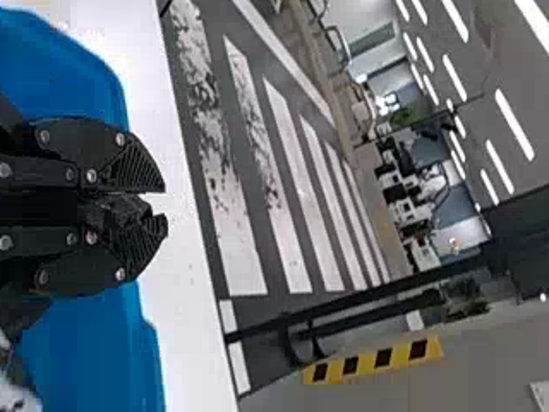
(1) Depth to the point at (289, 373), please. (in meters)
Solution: 2.07m
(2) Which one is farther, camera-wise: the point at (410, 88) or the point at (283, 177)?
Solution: the point at (410, 88)
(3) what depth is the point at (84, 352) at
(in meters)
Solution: 0.23m
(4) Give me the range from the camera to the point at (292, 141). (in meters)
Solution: 3.91m
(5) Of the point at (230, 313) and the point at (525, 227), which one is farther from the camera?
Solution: the point at (230, 313)
